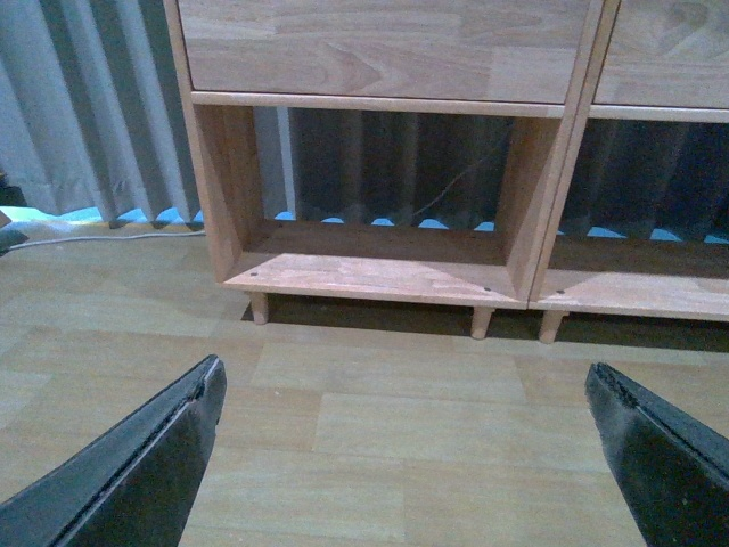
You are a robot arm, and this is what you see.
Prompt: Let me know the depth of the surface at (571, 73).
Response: Looks like 61.6 centimeters.

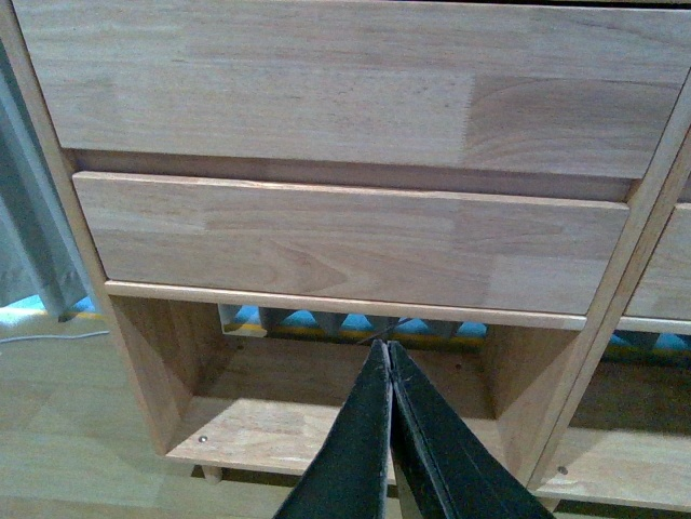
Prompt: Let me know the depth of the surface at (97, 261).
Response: Looks like 48.9 centimeters.

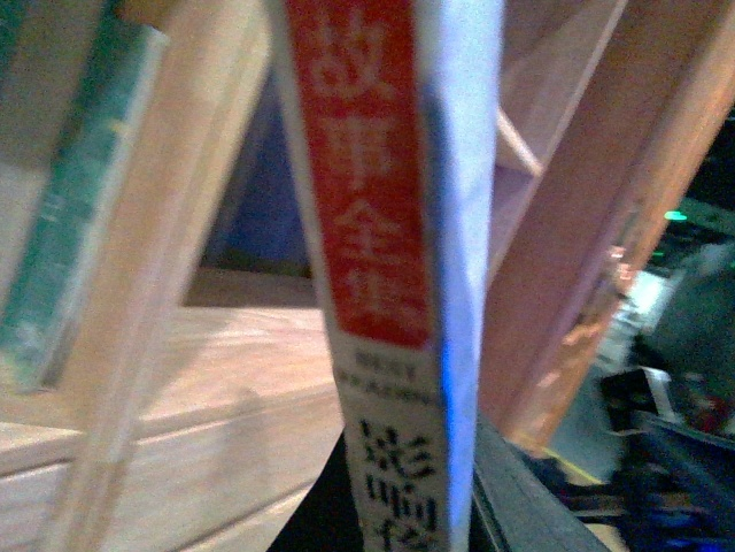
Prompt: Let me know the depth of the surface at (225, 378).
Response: Looks like 38.1 centimeters.

